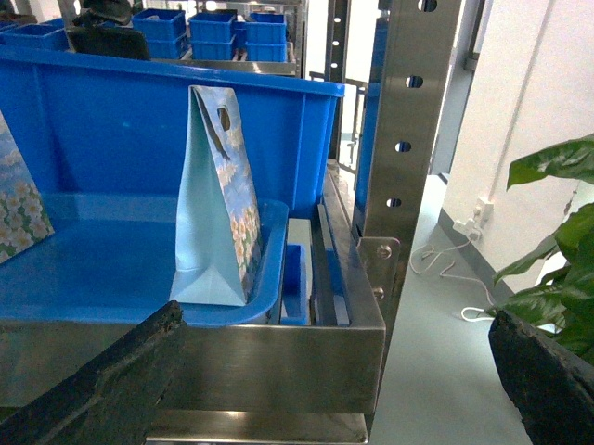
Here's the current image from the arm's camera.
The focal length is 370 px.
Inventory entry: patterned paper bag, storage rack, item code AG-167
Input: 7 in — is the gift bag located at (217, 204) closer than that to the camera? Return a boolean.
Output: false
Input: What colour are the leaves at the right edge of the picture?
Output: Green
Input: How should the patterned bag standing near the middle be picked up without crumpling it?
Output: Grip its top edge gently
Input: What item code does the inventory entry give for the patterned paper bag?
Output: AG-167
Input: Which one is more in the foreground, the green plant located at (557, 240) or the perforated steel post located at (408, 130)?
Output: That's the perforated steel post.
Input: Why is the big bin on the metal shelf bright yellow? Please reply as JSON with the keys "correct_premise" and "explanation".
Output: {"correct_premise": false, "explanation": "The big bin on the metal shelf is blue, not yellow."}
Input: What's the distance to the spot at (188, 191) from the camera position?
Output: The spot at (188, 191) sits about 10.0 in away.
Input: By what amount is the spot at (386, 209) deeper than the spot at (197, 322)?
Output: Just about 3.7 in.
